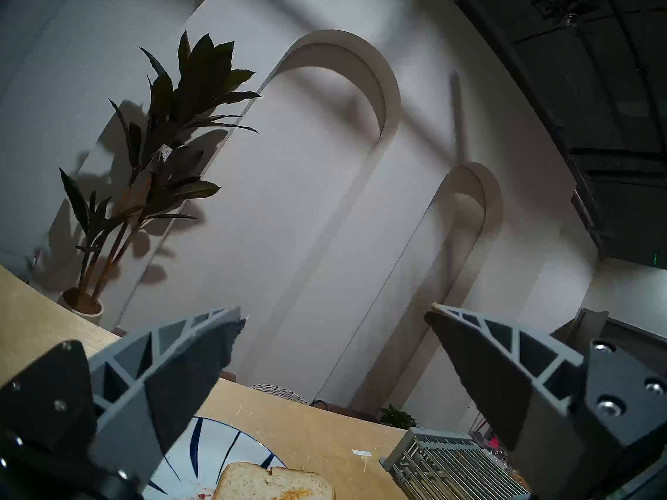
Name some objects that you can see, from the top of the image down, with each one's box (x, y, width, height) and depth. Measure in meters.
- potted plant: [59, 32, 200, 292], 1.143 m
- small green plant: [380, 404, 37, 25], 1.942 m

